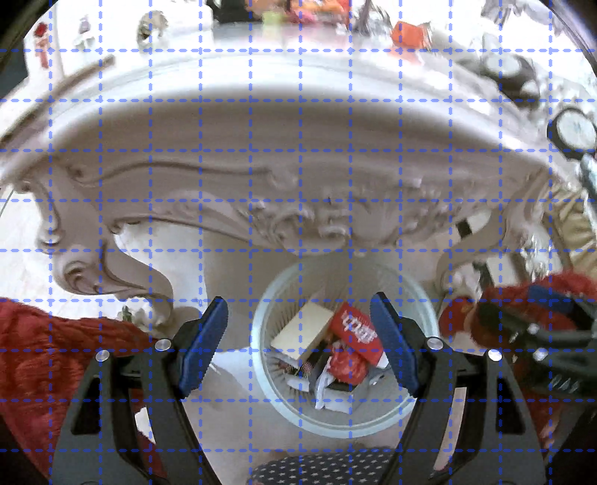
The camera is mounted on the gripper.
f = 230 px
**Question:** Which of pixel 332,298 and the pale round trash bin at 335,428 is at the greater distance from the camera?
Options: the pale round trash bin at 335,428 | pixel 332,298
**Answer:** pixel 332,298

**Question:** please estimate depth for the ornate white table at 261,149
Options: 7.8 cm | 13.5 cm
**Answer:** 13.5 cm

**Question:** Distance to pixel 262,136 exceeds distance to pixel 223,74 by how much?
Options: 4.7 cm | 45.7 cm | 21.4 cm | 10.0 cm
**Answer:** 4.7 cm

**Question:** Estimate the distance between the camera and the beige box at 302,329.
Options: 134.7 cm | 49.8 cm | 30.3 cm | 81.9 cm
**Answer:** 30.3 cm

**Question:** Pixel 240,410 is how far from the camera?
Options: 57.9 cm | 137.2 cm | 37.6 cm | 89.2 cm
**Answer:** 37.6 cm

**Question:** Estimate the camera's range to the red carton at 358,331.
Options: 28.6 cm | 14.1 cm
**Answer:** 28.6 cm

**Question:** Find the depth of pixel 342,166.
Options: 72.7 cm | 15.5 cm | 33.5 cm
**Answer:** 15.5 cm

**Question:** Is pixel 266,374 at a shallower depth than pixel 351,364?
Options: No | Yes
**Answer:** Yes

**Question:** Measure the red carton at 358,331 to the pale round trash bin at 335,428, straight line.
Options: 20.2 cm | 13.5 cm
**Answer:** 13.5 cm

